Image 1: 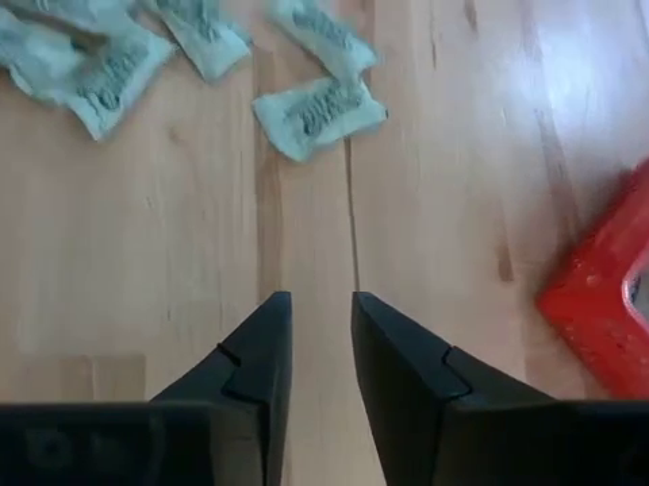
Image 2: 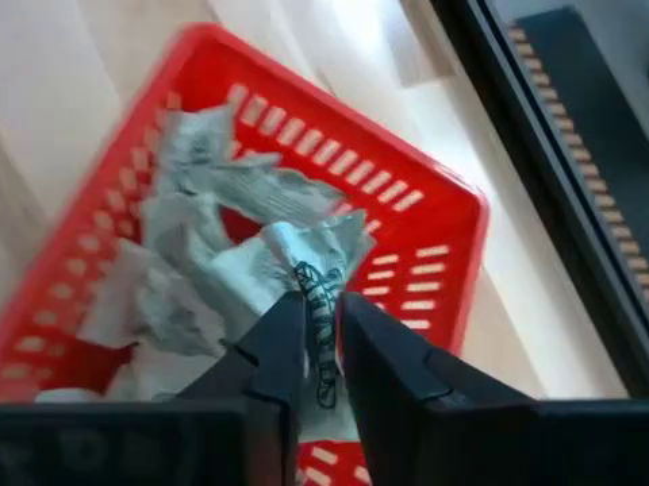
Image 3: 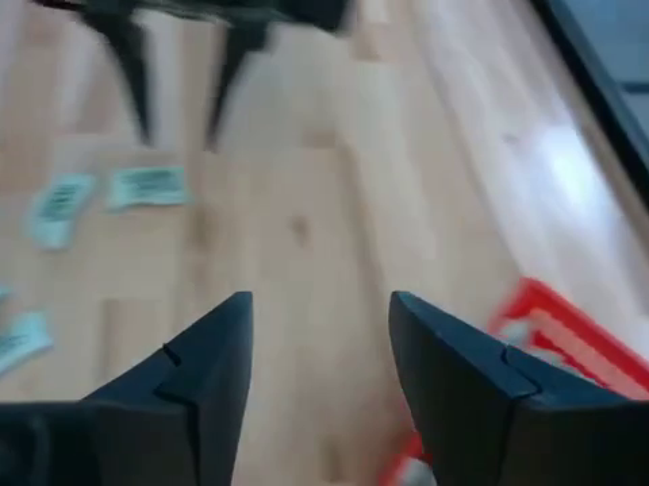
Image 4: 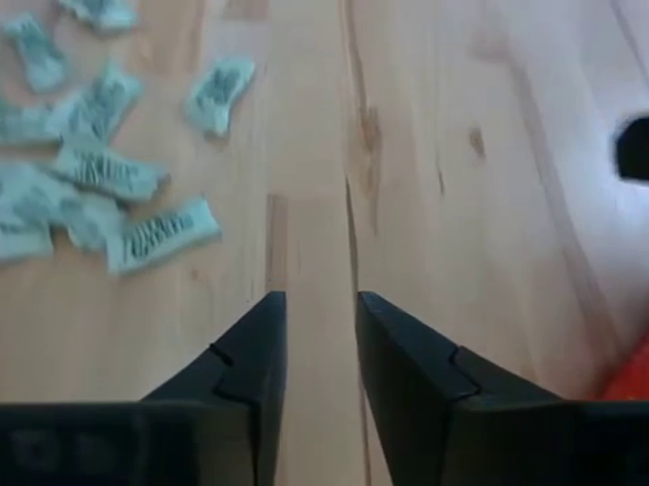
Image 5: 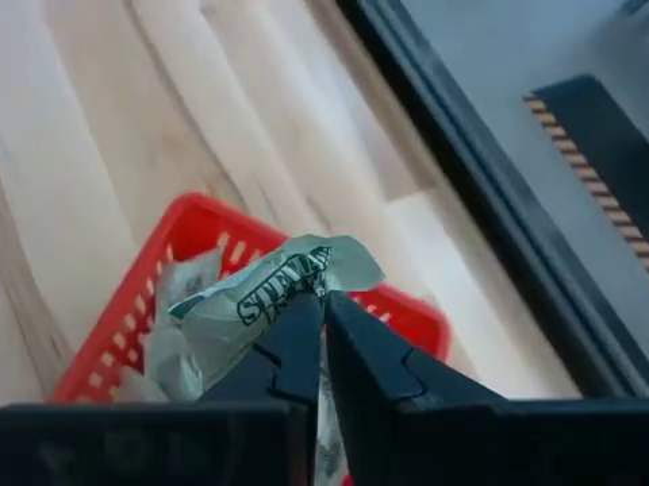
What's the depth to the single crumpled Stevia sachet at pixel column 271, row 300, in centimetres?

10.2

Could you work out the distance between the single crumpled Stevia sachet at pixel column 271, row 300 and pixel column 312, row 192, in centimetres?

14.4

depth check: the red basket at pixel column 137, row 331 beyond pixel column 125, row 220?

Nope

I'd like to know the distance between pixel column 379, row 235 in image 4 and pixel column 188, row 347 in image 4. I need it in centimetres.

11.1

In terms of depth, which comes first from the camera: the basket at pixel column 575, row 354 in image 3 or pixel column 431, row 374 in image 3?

pixel column 431, row 374 in image 3

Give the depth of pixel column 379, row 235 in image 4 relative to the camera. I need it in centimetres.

23.5

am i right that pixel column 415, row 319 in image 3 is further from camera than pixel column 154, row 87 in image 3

Nope

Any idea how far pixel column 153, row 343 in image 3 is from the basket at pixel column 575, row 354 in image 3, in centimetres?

23.5

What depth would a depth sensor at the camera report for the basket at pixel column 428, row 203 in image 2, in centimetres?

15.8

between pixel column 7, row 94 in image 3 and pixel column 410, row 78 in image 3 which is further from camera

pixel column 410, row 78 in image 3

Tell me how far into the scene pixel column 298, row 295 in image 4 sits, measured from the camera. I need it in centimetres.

21.4

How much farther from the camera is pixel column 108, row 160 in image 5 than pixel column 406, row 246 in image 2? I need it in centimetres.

3.4

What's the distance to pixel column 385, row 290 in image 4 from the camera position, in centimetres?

22.3

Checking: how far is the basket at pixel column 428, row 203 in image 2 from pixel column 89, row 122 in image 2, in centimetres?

12.7

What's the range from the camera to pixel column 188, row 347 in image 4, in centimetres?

19.4

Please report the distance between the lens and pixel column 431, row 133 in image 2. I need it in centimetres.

23.0

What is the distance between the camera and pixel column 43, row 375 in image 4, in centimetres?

17.8

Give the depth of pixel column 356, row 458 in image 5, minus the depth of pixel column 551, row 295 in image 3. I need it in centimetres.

-16.0

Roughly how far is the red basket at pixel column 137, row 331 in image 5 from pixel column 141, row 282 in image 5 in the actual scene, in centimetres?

2.0

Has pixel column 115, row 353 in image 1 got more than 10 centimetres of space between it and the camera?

Yep

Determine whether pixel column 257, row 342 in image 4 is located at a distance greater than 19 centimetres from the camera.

Nope

